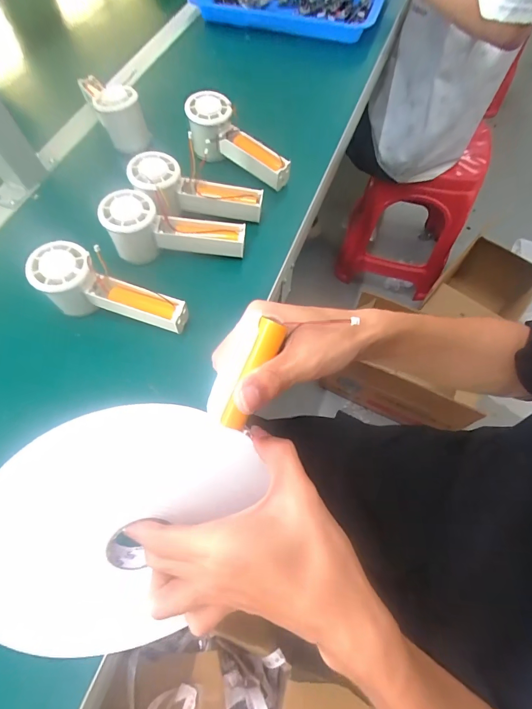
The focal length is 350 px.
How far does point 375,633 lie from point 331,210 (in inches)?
49.75

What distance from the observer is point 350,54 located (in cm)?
61.8

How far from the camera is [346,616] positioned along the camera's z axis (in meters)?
0.180

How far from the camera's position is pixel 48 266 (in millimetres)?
329

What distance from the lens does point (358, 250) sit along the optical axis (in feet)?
3.742

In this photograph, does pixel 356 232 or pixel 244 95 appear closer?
pixel 244 95

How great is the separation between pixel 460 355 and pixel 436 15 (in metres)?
0.661

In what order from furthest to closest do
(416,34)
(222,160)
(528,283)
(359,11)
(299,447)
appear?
(528,283), (416,34), (359,11), (222,160), (299,447)

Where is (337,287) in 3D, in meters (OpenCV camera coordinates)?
(0.262, -0.246, 1.270)

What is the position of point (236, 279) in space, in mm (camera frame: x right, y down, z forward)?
(-36, -92, 423)

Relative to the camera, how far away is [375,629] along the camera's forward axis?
0.180m

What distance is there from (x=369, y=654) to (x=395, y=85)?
3.066ft

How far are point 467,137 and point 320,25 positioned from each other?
1.379 ft

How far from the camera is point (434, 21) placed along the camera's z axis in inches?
23.77

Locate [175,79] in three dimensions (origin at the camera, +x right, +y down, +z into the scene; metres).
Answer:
(-0.164, -0.499, 0.630)

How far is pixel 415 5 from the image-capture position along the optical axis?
62.0cm

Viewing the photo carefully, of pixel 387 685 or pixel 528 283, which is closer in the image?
pixel 387 685

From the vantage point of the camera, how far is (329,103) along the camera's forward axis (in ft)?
2.482

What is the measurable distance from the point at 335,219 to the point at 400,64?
62.3 centimetres

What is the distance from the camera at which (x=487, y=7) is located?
485 millimetres

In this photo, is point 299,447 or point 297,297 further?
point 297,297

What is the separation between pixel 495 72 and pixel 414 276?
58.1 centimetres

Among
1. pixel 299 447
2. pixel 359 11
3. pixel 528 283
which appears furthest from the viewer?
pixel 528 283
